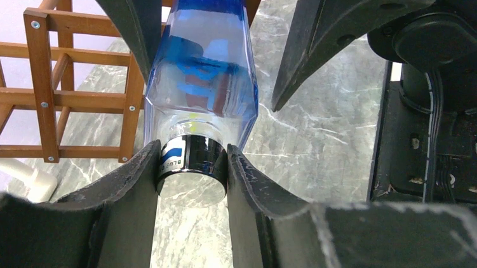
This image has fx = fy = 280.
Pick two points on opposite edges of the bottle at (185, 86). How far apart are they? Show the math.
Real size ≈ 6.1 cm
Opposite edges: (147, 86), (256, 86)
Apparent size = 256 - 147 = 109 px
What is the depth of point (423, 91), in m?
0.221
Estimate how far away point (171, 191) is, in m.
0.127
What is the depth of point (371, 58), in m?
0.312
